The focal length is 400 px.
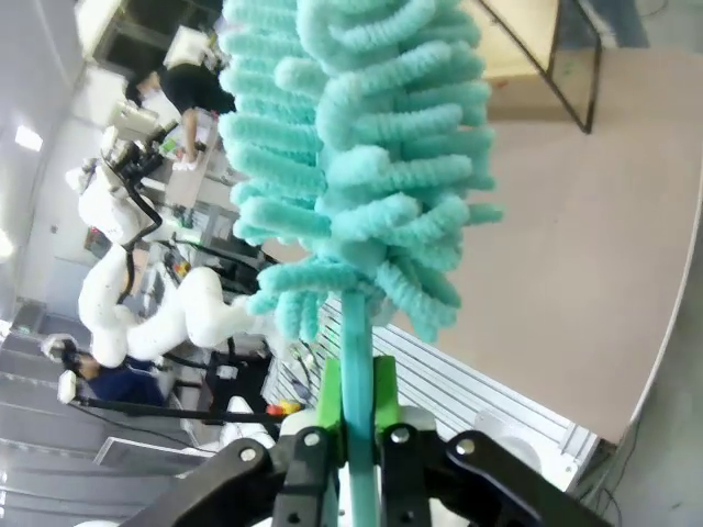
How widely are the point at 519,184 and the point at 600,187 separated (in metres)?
0.148

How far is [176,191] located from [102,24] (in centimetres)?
443.9

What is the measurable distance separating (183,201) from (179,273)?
0.513 metres

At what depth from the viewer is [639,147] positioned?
17.65 inches

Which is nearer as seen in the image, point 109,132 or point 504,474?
point 504,474

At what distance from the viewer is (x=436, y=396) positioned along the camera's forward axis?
80.9 centimetres

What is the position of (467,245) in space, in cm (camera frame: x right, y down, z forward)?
(20.4, -4.8, 67.5)

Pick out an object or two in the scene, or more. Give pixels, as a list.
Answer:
- duster [352,144]

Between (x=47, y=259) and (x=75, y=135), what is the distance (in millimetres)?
2100

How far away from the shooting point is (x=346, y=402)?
11.8 cm

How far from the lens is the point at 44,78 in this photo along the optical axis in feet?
10.031

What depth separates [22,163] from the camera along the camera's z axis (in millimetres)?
3494

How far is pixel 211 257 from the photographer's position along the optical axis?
2639mm

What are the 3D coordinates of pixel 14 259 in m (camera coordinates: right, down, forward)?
(-5.042, -0.194, 4.400)

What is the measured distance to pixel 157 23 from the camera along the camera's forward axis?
201.80 inches

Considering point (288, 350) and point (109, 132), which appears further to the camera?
point (288, 350)

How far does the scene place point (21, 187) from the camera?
12.423 feet

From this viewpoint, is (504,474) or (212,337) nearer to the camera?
(504,474)
